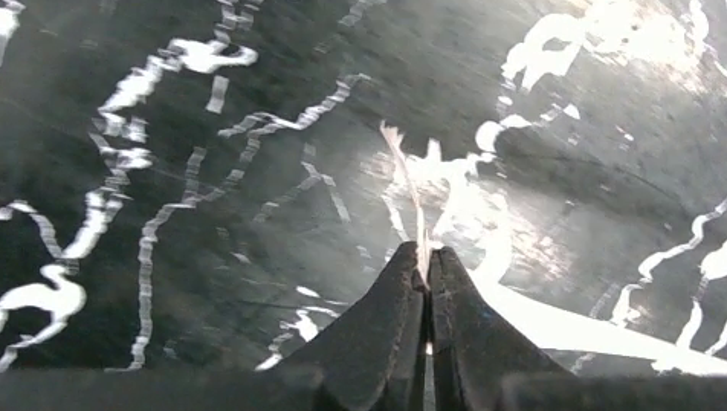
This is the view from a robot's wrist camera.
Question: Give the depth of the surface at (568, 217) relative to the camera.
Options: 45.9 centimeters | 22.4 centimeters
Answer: 22.4 centimeters

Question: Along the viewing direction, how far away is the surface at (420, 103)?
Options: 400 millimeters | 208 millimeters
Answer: 208 millimeters

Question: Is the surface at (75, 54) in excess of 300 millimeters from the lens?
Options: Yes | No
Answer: No

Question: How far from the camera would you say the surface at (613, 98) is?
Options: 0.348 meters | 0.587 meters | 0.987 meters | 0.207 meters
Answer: 0.207 meters

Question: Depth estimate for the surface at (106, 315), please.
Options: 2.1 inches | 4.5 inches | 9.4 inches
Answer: 9.4 inches

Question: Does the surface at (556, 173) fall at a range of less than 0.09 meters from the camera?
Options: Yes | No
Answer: No

